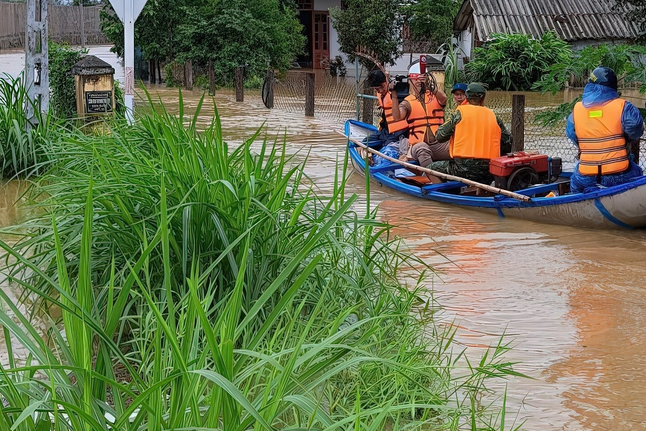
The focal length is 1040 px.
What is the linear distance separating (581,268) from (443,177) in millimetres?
2942

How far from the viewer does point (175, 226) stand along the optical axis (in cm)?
530

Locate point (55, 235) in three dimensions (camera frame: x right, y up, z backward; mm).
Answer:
(-806, -57, -3254)

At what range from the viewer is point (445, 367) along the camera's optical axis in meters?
5.32

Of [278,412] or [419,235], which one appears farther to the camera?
[419,235]

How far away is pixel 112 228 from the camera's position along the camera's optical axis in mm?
5655

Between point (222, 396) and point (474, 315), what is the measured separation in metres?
4.40

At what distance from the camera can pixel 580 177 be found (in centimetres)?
1048

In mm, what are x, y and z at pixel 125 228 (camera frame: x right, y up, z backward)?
(-1036, -62, -5617)

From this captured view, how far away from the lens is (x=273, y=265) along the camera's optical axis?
534 cm

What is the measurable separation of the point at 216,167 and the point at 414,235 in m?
4.65

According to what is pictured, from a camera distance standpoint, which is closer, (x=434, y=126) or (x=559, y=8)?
(x=434, y=126)

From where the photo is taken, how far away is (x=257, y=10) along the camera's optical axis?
90.6ft

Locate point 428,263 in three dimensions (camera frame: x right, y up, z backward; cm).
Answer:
(88, -40, -869)

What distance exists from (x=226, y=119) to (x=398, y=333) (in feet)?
52.5

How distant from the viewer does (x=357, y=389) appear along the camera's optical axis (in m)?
3.91

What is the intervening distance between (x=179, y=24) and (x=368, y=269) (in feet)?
73.6

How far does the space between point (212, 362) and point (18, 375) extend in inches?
25.1

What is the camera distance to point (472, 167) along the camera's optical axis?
1157 cm

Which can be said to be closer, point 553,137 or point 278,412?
point 278,412

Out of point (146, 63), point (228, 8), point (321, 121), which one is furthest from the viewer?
point (146, 63)

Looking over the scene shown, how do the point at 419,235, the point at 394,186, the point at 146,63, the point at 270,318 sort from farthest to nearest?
the point at 146,63
the point at 394,186
the point at 419,235
the point at 270,318

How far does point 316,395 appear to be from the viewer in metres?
4.29
